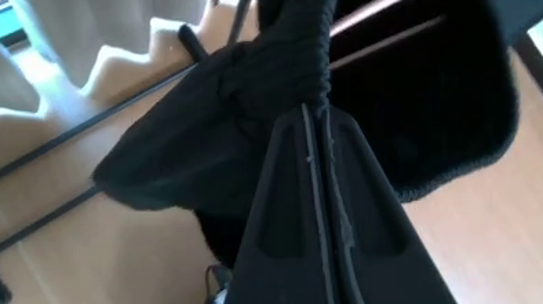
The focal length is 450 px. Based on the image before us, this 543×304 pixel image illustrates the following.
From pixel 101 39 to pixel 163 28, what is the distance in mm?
196

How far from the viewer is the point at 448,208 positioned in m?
1.371

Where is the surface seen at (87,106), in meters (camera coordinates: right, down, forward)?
(-0.505, -0.126, 1.236)

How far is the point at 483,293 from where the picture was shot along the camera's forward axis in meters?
1.340

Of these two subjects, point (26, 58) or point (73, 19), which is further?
point (26, 58)

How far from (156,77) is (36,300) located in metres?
0.656

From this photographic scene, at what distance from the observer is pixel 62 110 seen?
1220mm

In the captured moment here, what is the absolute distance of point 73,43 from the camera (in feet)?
3.411

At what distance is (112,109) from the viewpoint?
124.0 centimetres

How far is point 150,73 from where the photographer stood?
1.292m

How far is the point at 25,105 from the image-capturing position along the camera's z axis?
1.153 m

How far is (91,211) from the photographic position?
3.882ft

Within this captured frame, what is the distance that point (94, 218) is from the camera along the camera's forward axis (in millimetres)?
1182

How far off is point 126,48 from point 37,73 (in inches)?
9.65

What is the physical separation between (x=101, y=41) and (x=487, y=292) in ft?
4.344

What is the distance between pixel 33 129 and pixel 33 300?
0.435 meters

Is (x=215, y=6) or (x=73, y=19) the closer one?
(x=73, y=19)

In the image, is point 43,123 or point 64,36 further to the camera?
point 43,123

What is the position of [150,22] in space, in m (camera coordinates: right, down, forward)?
(-0.325, -0.350, 1.204)

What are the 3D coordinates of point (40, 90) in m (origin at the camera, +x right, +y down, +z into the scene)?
(-0.625, -0.169, 1.217)

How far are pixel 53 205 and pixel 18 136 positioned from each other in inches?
8.09
